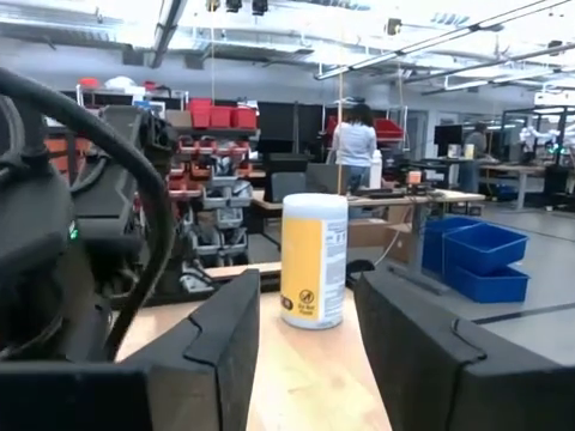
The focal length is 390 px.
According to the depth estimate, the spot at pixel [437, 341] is 0.07m from the camera.
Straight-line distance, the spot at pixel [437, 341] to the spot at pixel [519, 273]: 3.21m.
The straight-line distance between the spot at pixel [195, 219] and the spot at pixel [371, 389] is 2.00m.
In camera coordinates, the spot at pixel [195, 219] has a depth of 2.37m.
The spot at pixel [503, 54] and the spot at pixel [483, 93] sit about 0.54m from each other.
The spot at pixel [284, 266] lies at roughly 0.66m from the camera.
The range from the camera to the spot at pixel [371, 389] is 0.50m.
